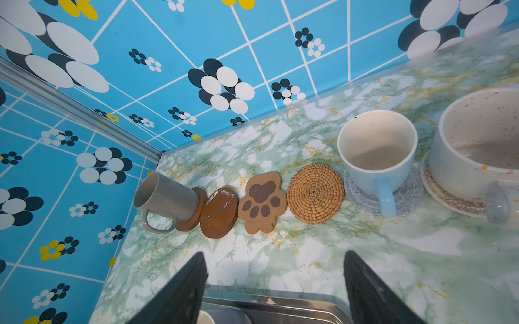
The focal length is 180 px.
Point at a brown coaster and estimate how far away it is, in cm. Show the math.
Location: (316, 187)
Endpoints: (304, 221), (326, 165)
Size in pixels = √((326 − 304)² + (221 − 165)²) = 60 px
Physical size ≈ 10.5 cm
Distance from the camera = focal length × physical size ÷ size in pixels = 180 × 10.5 ÷ 60 = 31.5 cm
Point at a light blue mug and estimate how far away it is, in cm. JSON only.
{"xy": [377, 139], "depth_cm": 26.1}
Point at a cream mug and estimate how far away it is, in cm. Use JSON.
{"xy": [474, 150], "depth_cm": 23.9}
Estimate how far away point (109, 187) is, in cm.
63.2
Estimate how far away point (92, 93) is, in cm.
54.6
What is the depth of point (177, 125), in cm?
64.0
